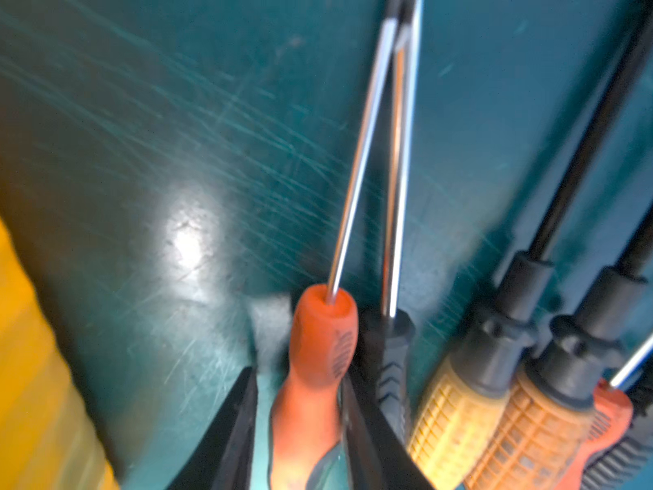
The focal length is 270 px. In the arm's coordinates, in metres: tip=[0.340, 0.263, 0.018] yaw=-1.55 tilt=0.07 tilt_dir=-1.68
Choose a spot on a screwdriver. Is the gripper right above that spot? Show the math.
Screwdriver: at (612, 402)
Where the gripper would land: (293, 393)
Gap right in the image ≈ 0.112 m
Gap up in the image ≈ -0.003 m
Image right, in the arm's axes = (cos(yaw), sin(yaw)) = (cos(-1.55), sin(-1.55)) = (0.021, -1.000)
Image up, in the arm's axes = (-sin(yaw), cos(yaw)) = (1.000, 0.021)
Move = gap right × image right + gap up × image up = 0.112 × (0.021, -1.000) + (-0.003) × (1.000, 0.021) = (-0.001, -0.112) m
New position = tip + move = (0.340, 0.263) + (-0.001, -0.112) = (0.339, 0.151) m
Length of the move = √((-0.001)² + (-0.112)²) = 0.112 m
Lined up (within 0.02 m)? 0.112 ≥ 0.02, so no
